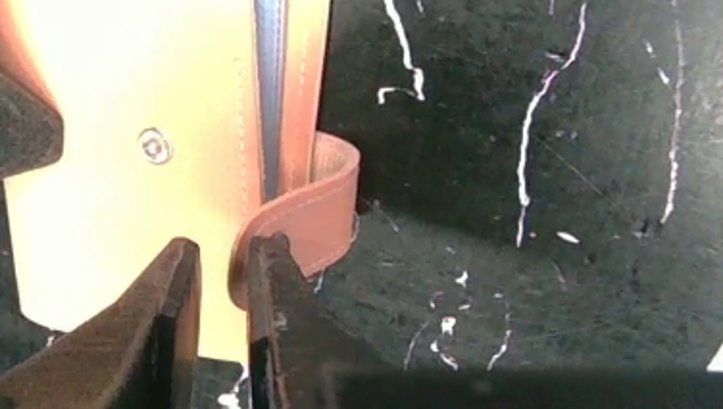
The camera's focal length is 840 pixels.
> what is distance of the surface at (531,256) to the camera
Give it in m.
about 0.189 meters
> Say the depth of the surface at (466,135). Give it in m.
about 0.181 meters
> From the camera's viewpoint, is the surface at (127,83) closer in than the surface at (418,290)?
yes
